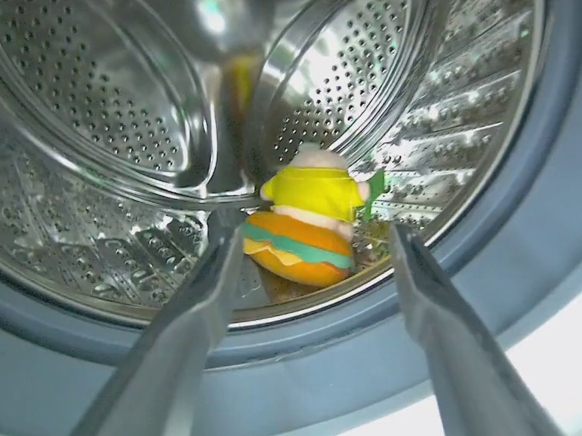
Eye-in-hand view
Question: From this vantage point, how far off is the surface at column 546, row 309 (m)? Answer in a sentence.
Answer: The distance between the lens and the surface at column 546, row 309 is 0.193 meters.

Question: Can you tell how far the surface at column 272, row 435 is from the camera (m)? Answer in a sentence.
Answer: In this image, the depth of the surface at column 272, row 435 is roughly 0.214 meters.

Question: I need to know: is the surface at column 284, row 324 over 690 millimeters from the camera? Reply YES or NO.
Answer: NO

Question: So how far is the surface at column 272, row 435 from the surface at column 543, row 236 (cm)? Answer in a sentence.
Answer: The direct distance between the surface at column 272, row 435 and the surface at column 543, row 236 works out to 19.6 centimeters.

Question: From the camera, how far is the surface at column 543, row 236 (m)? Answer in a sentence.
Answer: From where the picture was taken, the surface at column 543, row 236 is about 0.202 meters away.

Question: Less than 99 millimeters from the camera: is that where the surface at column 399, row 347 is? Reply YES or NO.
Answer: NO

